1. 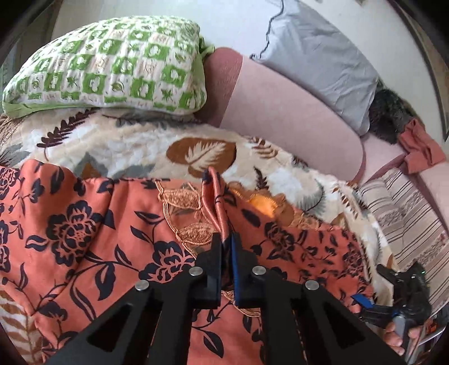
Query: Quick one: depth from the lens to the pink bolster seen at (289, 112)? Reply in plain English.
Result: It's roughly 43.7 cm from the lens.
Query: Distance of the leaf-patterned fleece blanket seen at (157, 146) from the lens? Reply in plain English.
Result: It's 26.4 cm away.
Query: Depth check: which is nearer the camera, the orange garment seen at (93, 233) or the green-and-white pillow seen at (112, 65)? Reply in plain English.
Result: The orange garment is the nearer one.
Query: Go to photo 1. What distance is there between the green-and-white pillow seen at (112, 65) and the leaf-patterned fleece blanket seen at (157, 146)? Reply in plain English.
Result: Approximately 18.1 cm.
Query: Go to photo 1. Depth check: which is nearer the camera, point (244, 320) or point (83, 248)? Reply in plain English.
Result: Point (83, 248) is closer.
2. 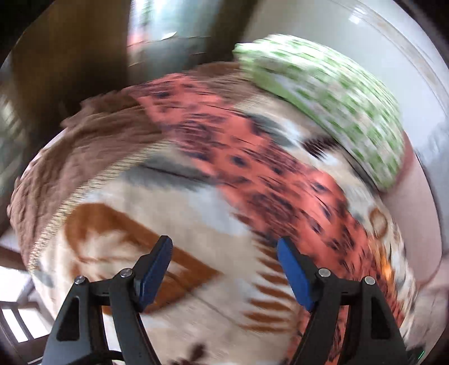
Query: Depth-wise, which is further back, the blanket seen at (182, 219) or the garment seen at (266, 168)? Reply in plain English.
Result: the garment
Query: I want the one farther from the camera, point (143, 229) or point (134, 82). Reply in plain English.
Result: Point (134, 82) is the more distant one.
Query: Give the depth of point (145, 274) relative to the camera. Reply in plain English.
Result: I'd estimate 6.8 cm.
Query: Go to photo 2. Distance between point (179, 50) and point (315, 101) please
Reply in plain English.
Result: I'd say 60.8 cm.
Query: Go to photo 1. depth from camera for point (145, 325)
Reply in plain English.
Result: Maybe 4.6 cm.
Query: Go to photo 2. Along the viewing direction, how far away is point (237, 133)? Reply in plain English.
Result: Estimated at 24.6 cm.
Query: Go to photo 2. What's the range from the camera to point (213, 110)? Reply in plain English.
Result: Close to 25.1 cm.
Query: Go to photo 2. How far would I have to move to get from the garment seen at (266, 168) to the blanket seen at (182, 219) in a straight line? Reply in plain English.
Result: I get 13.7 cm.
